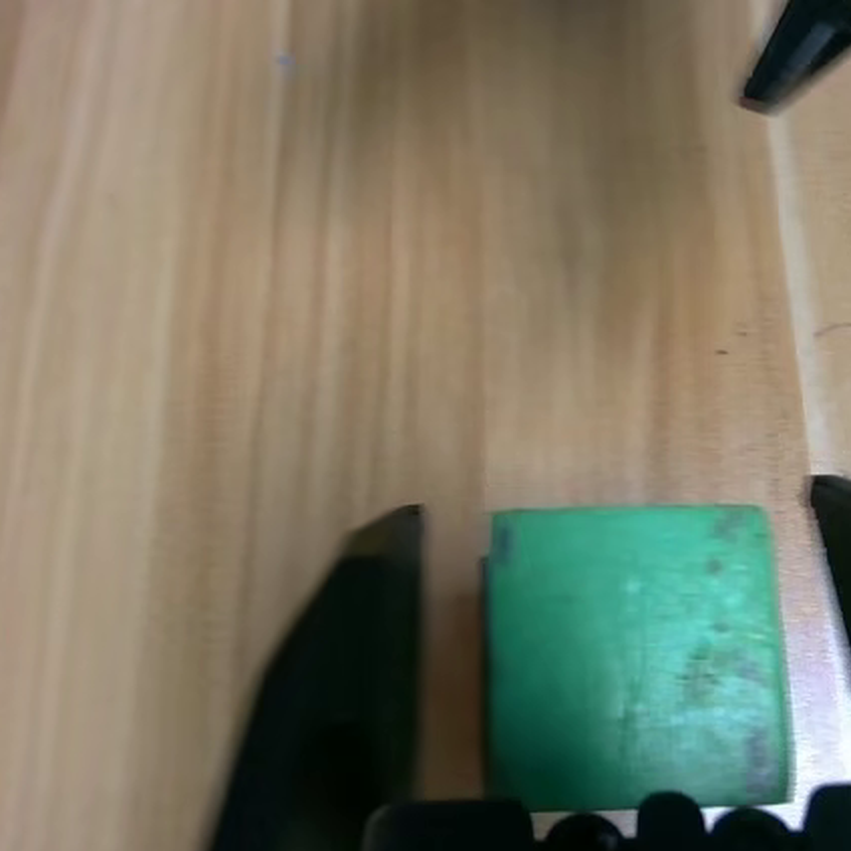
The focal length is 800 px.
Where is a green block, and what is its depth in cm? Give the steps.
Pixel: (634, 618)
Opposite edges: (489, 661), (780, 655)
Apparent span = √((780 − 489)² + (661 − 655)²) = 291 px
Actual span ≈ 4.3 cm
Depth = focal length × actual span / apparent span = 800 × 4.3 / 291 = 11.8 cm
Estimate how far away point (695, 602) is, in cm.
11.8
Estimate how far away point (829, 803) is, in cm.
6.0
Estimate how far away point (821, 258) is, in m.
0.213
